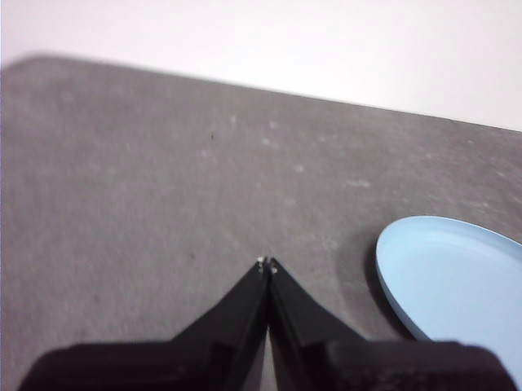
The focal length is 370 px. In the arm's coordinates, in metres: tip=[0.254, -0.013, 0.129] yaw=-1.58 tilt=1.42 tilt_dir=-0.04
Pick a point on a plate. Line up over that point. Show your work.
Plate: pixel (450, 273)
Going straight down, the gripper lands: below the picture
Offset right in the picture ≈ 0.199 m
Offset up in the picture ≈ 0.168 m
Picture right, in the arm's axes = (cos(yaw), sin(yaw)) = (cos(-1.58), sin(-1.58)) = (-0.009, -1.000)
Picture up, in the arm's axes = (-sin(yaw), cos(yaw)) = (1.000, -0.009)
Move = offset right × picture right + offset up × picture up = 0.199 × (-0.009, -1.000) + 0.168 × (1.000, -0.009) = (0.166, -0.201) m
Target = tip + move = (0.254, -0.013) + (0.166, -0.201) = (0.420, -0.214) m
Length of the move = √(0.166² + (-0.201)²) = 0.261 m
Already lined up (within 0.02 m)? 0.261 ≥ 0.02, so no
